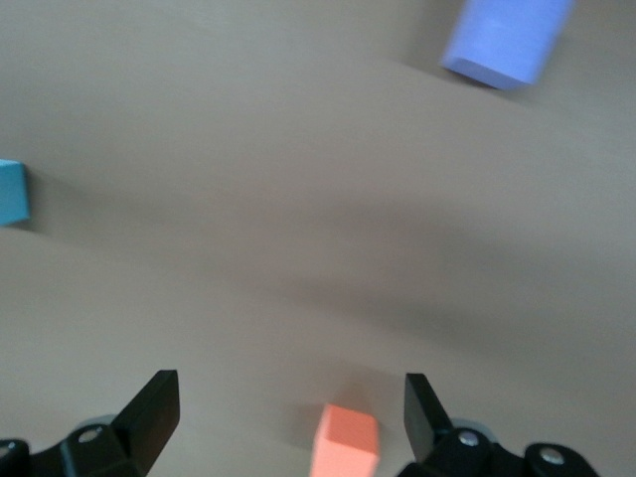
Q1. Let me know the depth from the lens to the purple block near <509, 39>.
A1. 286 millimeters

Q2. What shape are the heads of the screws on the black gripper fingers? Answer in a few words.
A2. Round

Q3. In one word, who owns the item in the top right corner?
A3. Unknown

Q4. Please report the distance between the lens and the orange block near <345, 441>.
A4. 425 millimeters

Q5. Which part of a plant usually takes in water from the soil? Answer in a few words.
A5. The roots

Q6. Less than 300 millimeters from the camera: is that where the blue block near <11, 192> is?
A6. no

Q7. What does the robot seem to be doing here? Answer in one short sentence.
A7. It seems to be reaching toward the orange block, perhaps to pick it up.

